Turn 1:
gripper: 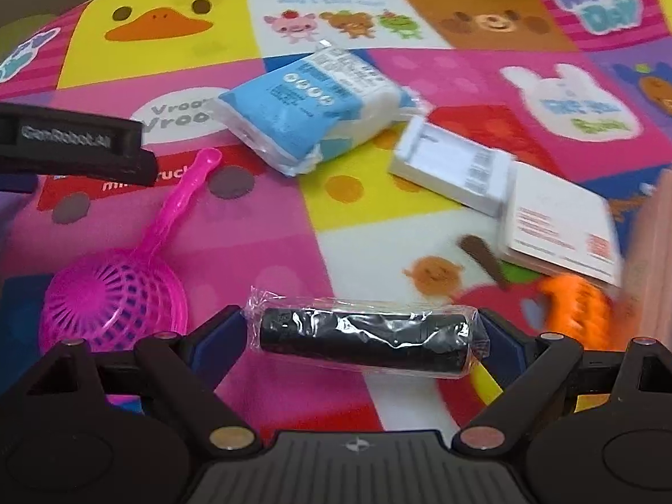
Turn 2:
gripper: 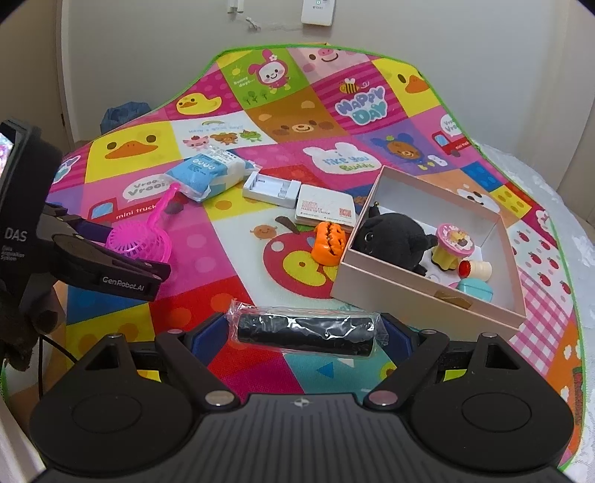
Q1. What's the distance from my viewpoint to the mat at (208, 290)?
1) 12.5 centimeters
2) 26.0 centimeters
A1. 2

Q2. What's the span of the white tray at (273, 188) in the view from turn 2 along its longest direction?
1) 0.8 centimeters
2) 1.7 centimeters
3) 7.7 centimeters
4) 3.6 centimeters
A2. 3

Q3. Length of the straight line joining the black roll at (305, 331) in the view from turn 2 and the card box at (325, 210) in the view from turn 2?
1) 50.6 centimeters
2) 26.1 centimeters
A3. 2

